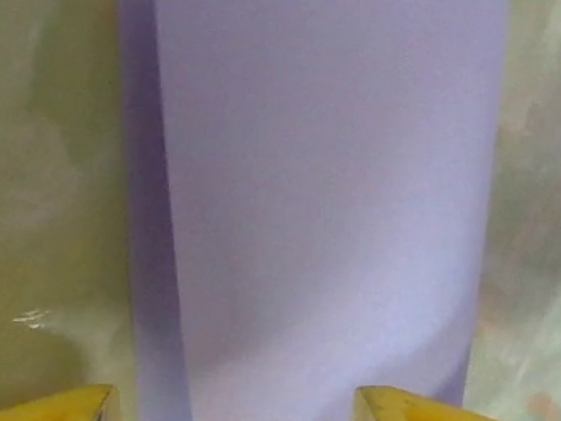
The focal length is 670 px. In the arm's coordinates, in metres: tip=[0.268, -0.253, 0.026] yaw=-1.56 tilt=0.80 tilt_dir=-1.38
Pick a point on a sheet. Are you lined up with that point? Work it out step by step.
Sheet: pixel (321, 235)
Going straight down, the gripper lands at: (202, 354)
Error right in the picture ≈ 0.030 m
Error up in the picture ≈ 0.010 m
Picture right, in the arm's axes = (cos(yaw), sin(yaw)) = (cos(-1.56), sin(-1.56)) = (0.011, -1.000)
Picture up, in the arm's axes = (-sin(yaw), cos(yaw)) = (1.000, 0.011)
Move = error right * picture right + error up * picture up = 0.030 * (0.011, -1.000) + 0.010 * (1.000, 0.011) = (0.010, -0.030) m
Target = tip + move = (0.268, -0.253) + (0.010, -0.030) = (0.278, -0.283) m
Length of the move = sqrt(0.010^2 + (-0.030)^2) = 0.032 m
Lined up (within 0.02 m)? 0.032 >= 0.02, so no
